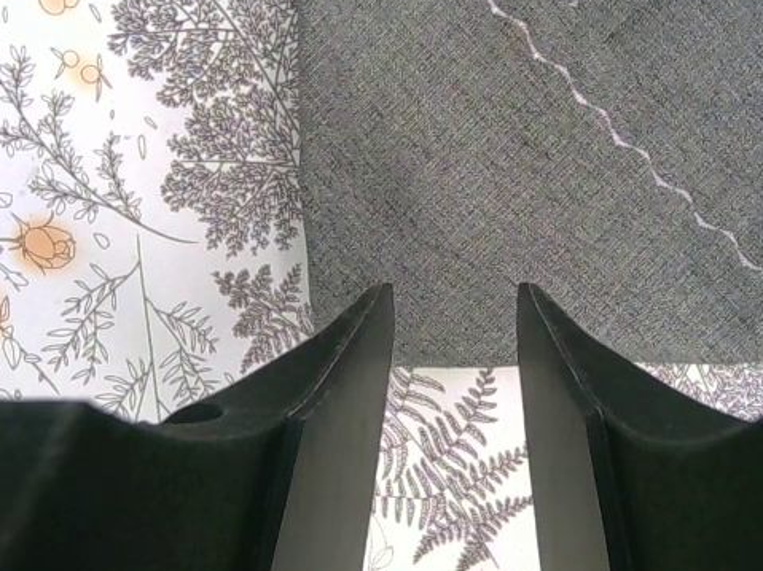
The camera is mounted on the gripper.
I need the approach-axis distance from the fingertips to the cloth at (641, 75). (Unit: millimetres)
Around 122mm to go.
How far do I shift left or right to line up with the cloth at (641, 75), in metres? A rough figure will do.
About 0.07m to the right.
